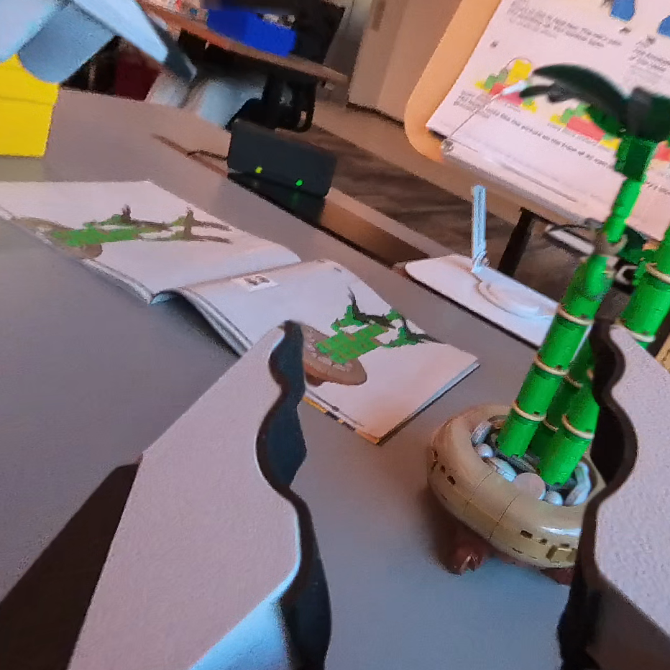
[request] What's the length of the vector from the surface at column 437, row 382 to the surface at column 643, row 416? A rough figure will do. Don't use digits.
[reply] Thirty-four centimetres
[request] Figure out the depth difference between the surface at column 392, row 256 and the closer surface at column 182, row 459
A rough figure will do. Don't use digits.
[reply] Fifty-seven centimetres
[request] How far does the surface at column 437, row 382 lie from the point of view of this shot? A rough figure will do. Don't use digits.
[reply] Forty-three centimetres
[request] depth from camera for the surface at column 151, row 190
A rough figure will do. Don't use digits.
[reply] Sixty-two centimetres
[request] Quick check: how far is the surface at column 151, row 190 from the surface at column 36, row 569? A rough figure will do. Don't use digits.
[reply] Fifty-eight centimetres
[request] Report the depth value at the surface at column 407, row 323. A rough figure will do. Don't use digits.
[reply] Fifty-one centimetres
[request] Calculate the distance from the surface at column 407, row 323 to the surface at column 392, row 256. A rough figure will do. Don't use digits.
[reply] Eighteen centimetres
